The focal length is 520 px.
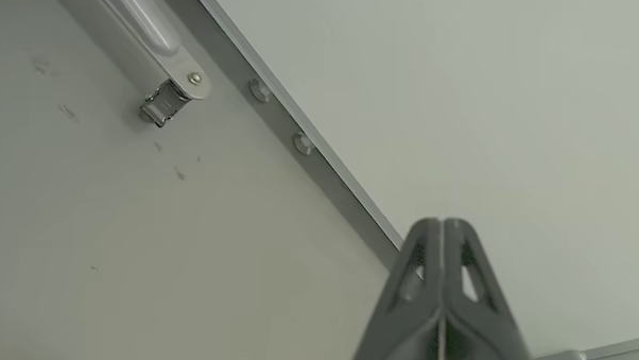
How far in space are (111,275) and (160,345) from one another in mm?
86

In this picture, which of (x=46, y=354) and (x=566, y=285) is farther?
(x=566, y=285)

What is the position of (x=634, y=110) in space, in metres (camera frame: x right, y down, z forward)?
(0.379, -0.087, 0.572)

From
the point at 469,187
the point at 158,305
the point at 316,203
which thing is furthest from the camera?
the point at 316,203

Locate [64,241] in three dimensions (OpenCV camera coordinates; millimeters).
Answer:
(-235, 59, 535)

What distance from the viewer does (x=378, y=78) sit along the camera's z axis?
2.207 feet

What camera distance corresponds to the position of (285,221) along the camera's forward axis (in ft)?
2.50

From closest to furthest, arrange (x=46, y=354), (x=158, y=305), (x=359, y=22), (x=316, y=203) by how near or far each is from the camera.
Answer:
(x=46, y=354) → (x=158, y=305) → (x=359, y=22) → (x=316, y=203)

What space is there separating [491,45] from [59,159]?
1.558 feet

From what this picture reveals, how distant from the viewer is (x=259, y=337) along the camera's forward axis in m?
0.65

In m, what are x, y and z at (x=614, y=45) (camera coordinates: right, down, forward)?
(0.331, -0.156, 0.541)

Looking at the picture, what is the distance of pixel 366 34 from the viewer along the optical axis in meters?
0.65

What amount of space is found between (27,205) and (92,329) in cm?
12.8

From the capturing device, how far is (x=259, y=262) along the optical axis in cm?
69.6

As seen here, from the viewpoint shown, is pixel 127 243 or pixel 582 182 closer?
pixel 127 243

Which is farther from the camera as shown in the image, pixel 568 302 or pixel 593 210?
pixel 568 302

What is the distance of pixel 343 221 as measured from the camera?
0.86 meters

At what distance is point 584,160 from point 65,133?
600 millimetres

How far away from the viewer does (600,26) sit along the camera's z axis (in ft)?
1.76

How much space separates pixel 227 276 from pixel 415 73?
34.0 cm

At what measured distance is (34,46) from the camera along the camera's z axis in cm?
58.9

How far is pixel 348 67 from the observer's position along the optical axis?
0.68m

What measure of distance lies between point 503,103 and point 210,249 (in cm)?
40.1
